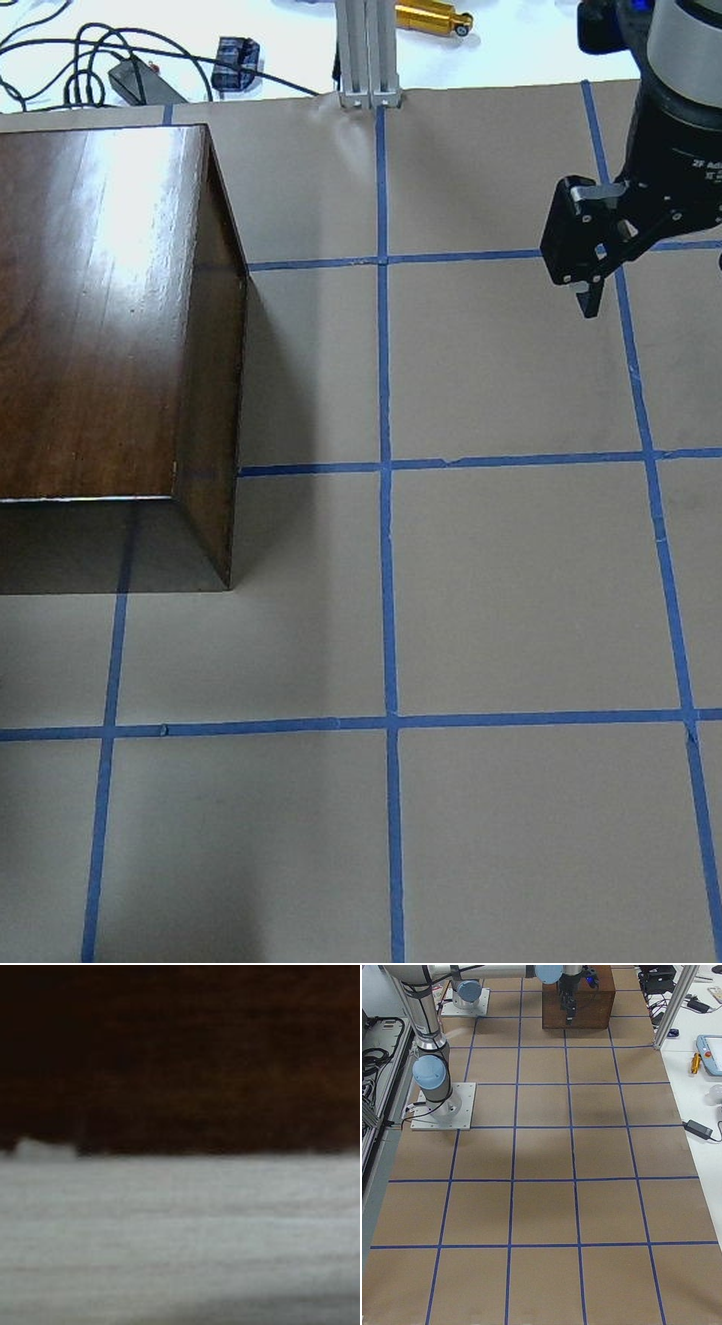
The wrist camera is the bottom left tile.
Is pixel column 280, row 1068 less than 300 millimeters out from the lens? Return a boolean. true
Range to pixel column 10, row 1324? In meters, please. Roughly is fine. 0.17 meters
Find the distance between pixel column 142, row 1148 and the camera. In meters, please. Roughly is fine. 0.16 meters
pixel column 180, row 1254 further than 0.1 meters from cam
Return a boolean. true
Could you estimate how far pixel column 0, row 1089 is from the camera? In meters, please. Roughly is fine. 0.16 meters
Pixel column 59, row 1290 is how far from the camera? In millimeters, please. 167 millimeters
